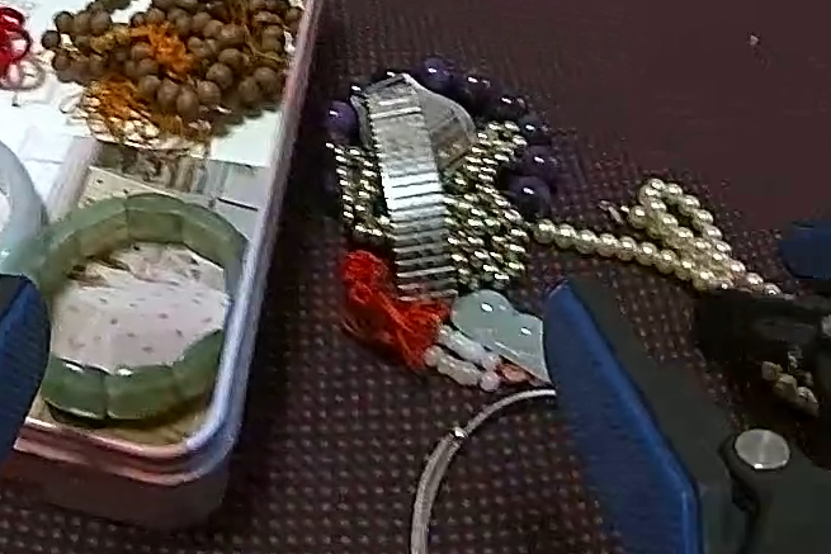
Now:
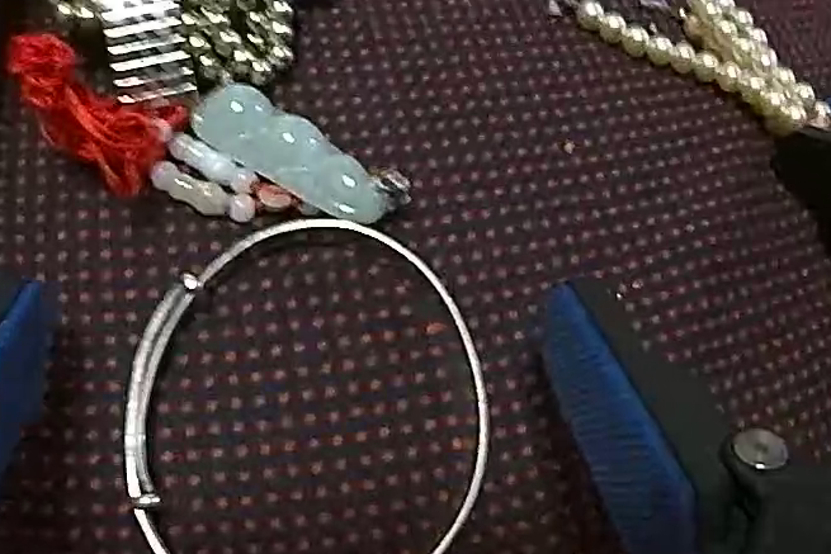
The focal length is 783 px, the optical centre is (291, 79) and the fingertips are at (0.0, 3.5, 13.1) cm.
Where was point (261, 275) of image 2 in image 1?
[502, 429]
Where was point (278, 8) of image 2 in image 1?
[515, 232]
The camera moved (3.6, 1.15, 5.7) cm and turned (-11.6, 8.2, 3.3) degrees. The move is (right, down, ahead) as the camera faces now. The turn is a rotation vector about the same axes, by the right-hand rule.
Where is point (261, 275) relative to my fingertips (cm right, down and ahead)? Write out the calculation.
Match in image 1: (502, 429)
Lens distortion: too large to triangulate
Depth by eye: about 14.1 cm
Right of the camera = (x - centre x) * depth / focal length = (261 - 291) * 14.1 / 783 = -0.5 cm
Down from the camera = (y - centre y) * depth / focal length = (275 - 79) * 14.1 / 783 = 3.5 cm
Offset = (right, down, depth) - fingertips = (-0.5, 3.5, 14.1) - (0.0, 3.5, 13.1) = (-0.5, 0.0, 1.0) cm
Between the fingers? maybe
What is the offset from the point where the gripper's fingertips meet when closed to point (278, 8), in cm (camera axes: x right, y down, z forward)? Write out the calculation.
Match in image 1: (515, 232)
Lens distortion: too large to triangulate
Depth by eye: about 16.4 cm
Right of the camera = (x - centre x) * depth / focal length = (278 - 291) * 16.4 / 783 = -0.3 cm
Down from the camera = (y - centre y) * depth / focal length = (8 - 79) * 16.4 / 783 = -1.5 cm
Offset = (right, down, depth) - fingertips = (-0.3, -1.5, 16.4) - (0.0, 3.5, 13.1) = (-0.3, -5.0, 3.3) cm
Between the fingers? no
